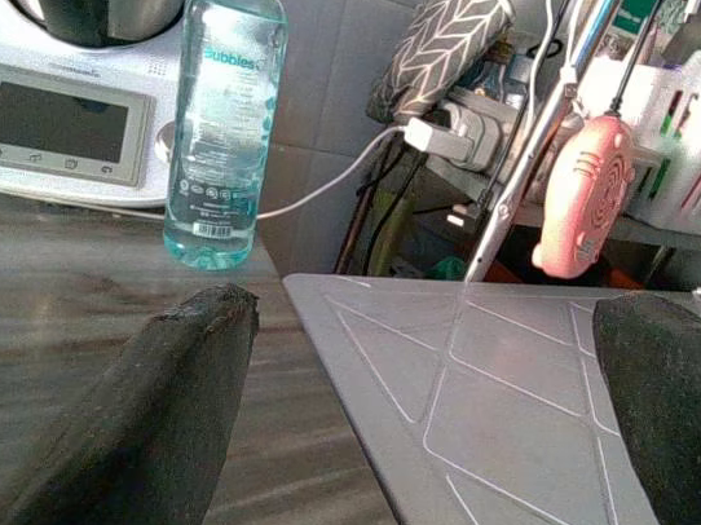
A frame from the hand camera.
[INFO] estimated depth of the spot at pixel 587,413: 0.348 m.
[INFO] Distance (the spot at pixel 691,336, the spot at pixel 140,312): 0.312 m.
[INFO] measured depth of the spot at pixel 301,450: 0.254 m.
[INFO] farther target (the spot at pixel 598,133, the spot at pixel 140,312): The spot at pixel 598,133.
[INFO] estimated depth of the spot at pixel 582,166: 0.429 m.
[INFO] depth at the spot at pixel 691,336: 0.075 m.
